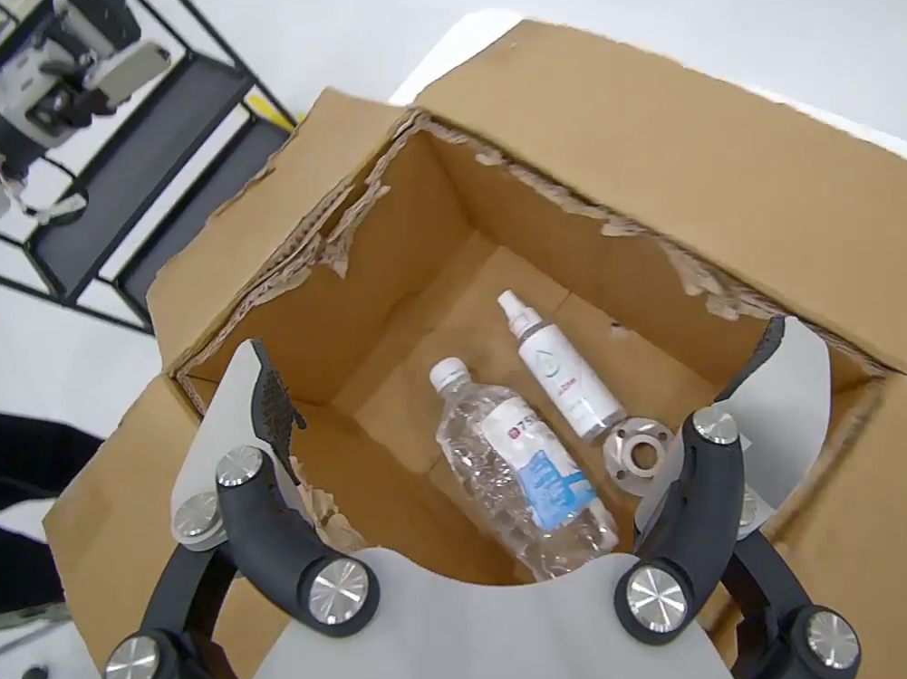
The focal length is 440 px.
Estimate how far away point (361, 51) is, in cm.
161.1
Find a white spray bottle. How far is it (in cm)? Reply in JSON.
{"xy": [554, 367], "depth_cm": 33.5}
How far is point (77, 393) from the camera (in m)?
1.366
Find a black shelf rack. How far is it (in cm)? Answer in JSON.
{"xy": [138, 133], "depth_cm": 122.5}
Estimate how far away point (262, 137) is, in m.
1.510
